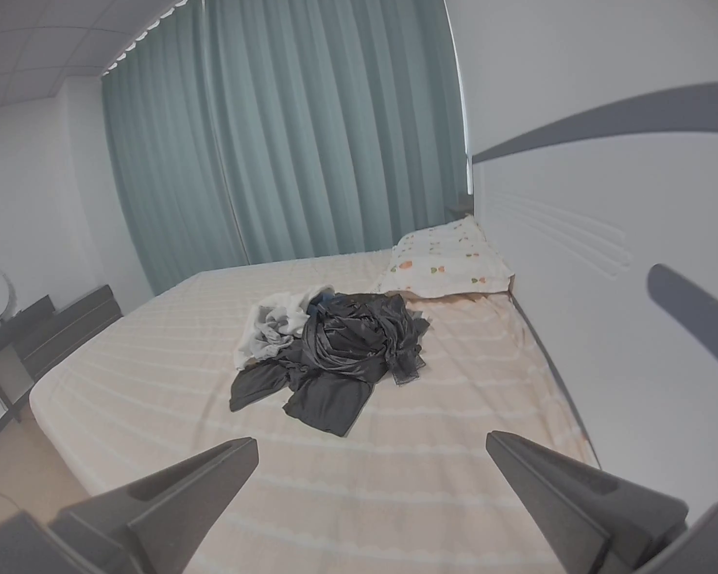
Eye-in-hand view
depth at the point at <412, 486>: 27.6 cm
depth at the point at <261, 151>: 165.4 cm
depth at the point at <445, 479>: 27.5 cm
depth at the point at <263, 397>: 49.2 cm
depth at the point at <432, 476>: 28.3 cm
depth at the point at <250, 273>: 145.6 cm
